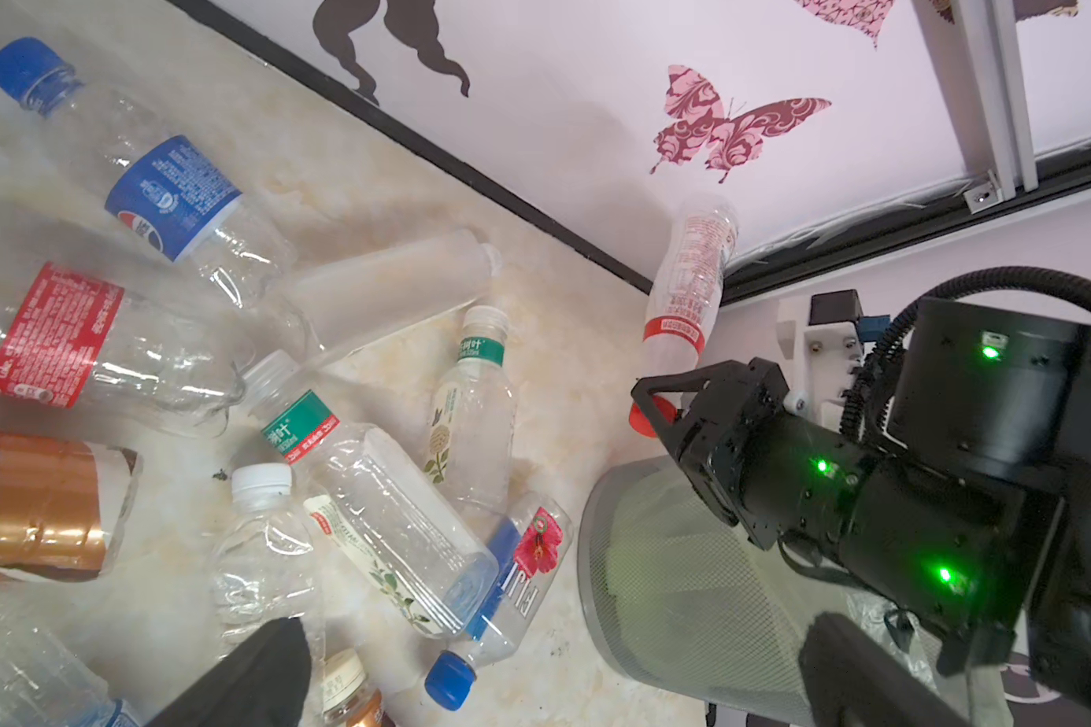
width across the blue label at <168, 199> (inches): 2.1
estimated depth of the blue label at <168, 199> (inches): 11.3
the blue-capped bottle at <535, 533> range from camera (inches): 17.0
